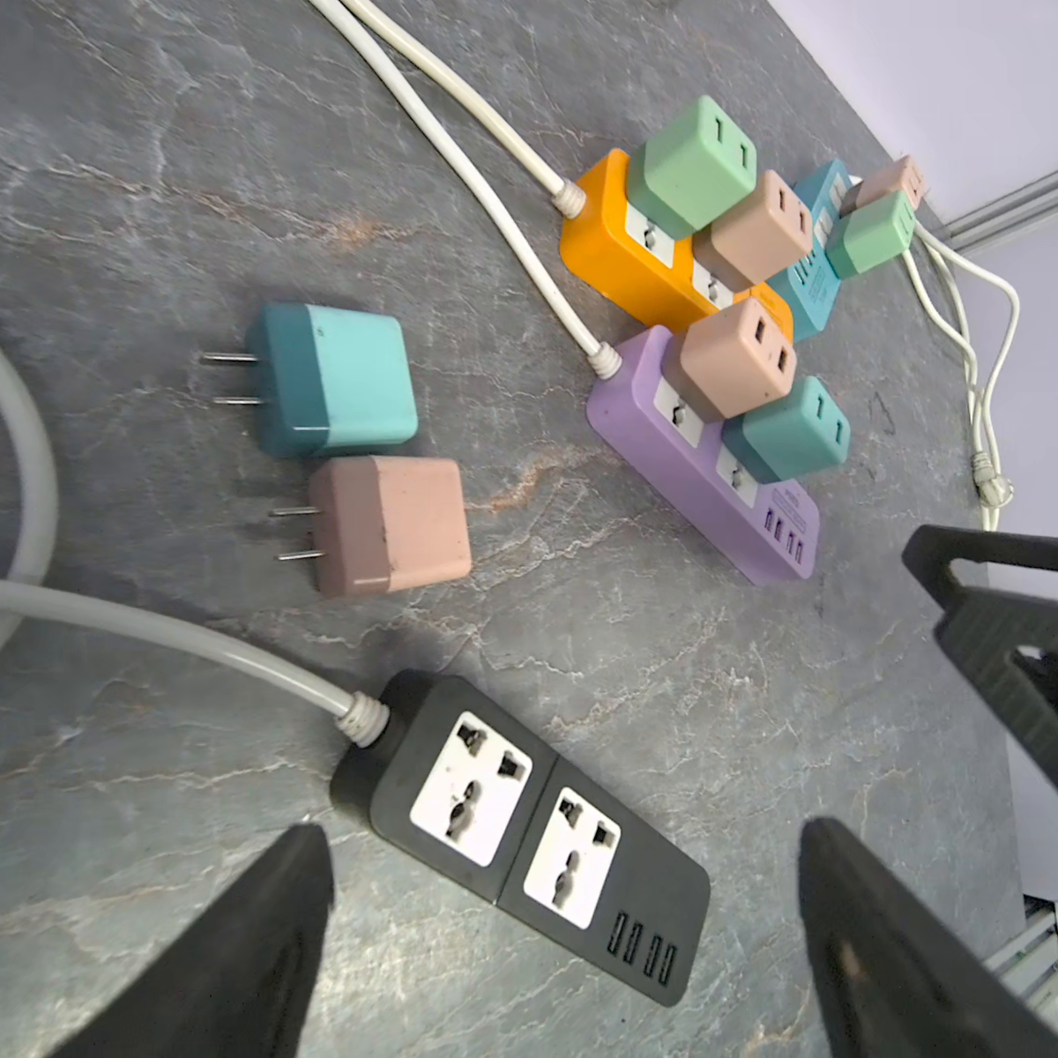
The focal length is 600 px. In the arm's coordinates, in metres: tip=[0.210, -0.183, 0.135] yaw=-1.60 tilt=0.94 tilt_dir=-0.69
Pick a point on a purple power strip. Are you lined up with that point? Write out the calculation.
Purple power strip: at (756, 519)
Going straight down, the gripper lands at: (292, 766)
Gap right in the picture ≈ 0.211 m
Gap up in the picture ≈ 0.098 m
Picture right, in the arm's axes = (cos(yaw), sin(yaw)) = (cos(-1.60), sin(-1.60)) = (-0.029, -1.000)
Picture up, in the arm's axes = (-sin(yaw), cos(yaw)) = (1.000, -0.029)
Move = gap right × picture right + gap up × picture up = 0.211 × (-0.029, -1.000) + 0.098 × (1.000, -0.029) = (0.092, -0.214) m
New position = tip + move = (0.210, -0.183) + (0.092, -0.214) = (0.302, -0.397) m
Distance to move = √(0.092² + (-0.214)²) = 0.233 m
Lined up (within 0.02 m)? 0.233 ≥ 0.02, so no
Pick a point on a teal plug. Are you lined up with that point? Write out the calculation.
Teal plug: at (792, 438)
Going straight down, the gripper lands at: (292, 766)
Gap right in the picture ≈ 0.192 m
Gap up in the picture ≈ 0.126 m
Picture right, in the arm's axes = (cos(yaw), sin(yaw)) = (cos(-1.60), sin(-1.60)) = (-0.029, -1.000)
Picture up, in the arm's axes = (-sin(yaw), cos(yaw)) = (1.000, -0.029)
Move = gap right × picture right + gap up × picture up = 0.192 × (-0.029, -1.000) + 0.126 × (1.000, -0.029) = (0.120, -0.196) m
New position = tip + move = (0.210, -0.183) + (0.120, -0.196) = (0.330, -0.379) m
Distance to move = √(0.120² + (-0.196)²) = 0.230 m
Lined up (within 0.02 m)? 0.230 ≥ 0.02, so no
